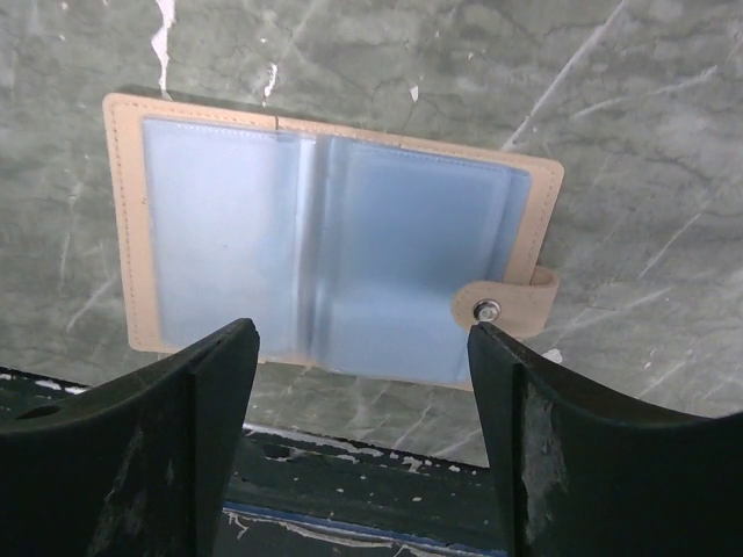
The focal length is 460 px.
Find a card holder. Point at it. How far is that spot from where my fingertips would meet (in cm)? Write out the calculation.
Where the fingertips would meet: at (370, 327), depth ≈ 14.9 cm
Card holder: at (341, 237), depth ≈ 17.6 cm
Ahead = object depth − fingertip depth = 17.6 − 14.9 = 2.7 cm
Right of the fingertips ≈ -1.2 cm
Down from the fingertips ≈ -3.1 cm
Total distance = √(ahead² + right² + down²) = √(2.7² + (-1.2)² + (-3.1)²) = 4.3 cm
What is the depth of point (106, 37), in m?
0.148
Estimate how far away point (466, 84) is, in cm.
15.1
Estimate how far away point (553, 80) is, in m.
0.150
